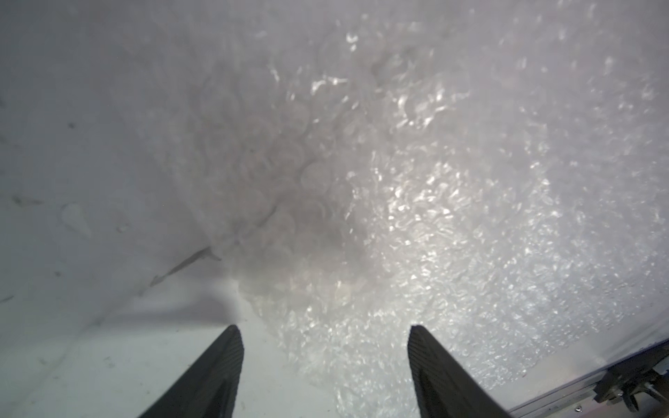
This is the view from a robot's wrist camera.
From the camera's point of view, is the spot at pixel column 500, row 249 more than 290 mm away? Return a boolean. False
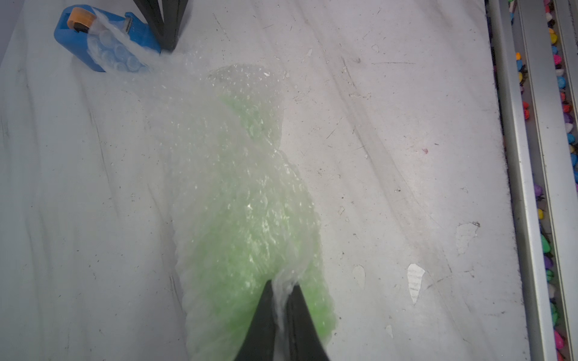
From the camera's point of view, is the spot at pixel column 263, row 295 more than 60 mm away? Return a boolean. True
